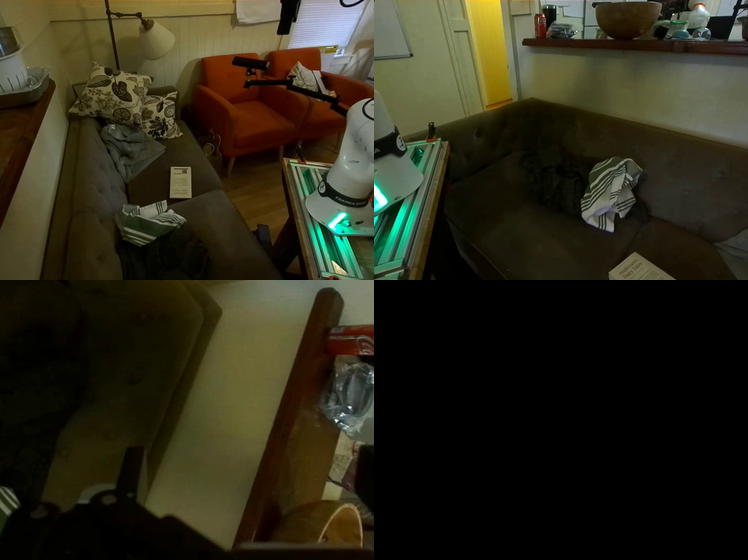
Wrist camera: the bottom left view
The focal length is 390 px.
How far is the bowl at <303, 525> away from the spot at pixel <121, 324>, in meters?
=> around 0.724 m
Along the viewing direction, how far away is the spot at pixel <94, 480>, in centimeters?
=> around 96.2 cm
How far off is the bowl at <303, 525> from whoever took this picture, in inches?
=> around 26.9 in
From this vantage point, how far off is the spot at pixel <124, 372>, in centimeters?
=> around 105.2 cm
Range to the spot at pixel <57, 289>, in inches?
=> around 41.6 in
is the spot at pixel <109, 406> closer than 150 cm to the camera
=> yes
